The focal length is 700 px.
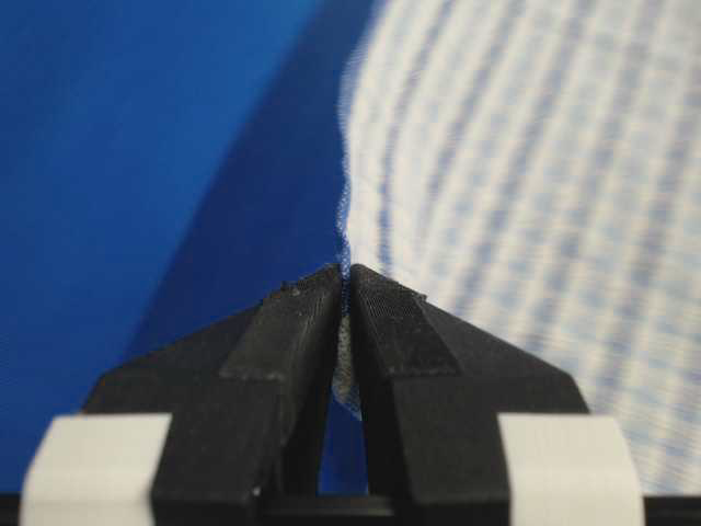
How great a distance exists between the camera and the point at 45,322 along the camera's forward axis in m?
0.242

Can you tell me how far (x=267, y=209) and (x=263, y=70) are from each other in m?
0.063

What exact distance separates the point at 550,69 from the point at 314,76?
0.305ft

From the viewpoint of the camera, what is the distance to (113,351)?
23.8cm

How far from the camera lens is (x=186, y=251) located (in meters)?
0.253

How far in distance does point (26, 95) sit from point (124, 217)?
7.0 cm

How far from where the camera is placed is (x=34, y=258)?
0.252 m

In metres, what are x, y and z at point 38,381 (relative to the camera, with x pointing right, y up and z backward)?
(-0.101, -0.041, -0.234)

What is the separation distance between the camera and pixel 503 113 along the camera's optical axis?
0.859 ft

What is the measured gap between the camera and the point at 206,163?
10.53 inches

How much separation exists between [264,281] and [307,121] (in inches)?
2.74

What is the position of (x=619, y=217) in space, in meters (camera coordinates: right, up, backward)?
(0.099, 0.015, -0.246)

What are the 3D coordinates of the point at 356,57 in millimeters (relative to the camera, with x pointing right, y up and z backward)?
(8, 82, -284)

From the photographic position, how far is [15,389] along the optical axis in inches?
9.17

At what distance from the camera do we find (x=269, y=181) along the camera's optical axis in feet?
0.868

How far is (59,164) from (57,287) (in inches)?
1.98

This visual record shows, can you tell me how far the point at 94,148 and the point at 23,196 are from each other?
32 mm

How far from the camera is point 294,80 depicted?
0.927 ft
